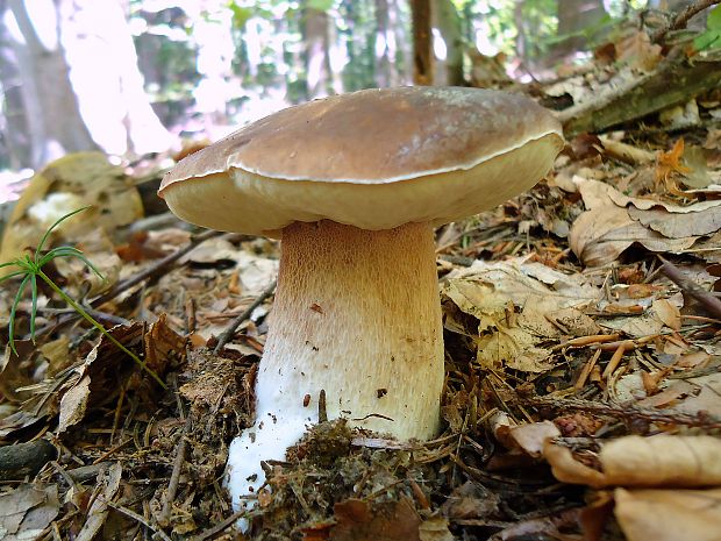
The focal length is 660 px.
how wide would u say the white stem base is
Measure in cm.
Approximately 6.0 cm

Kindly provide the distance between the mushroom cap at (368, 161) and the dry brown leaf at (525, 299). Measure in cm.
Approximately 12.1 cm

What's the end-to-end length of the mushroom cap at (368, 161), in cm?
Approximately 10.8 cm

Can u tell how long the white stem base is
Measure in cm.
Approximately 10.6 cm

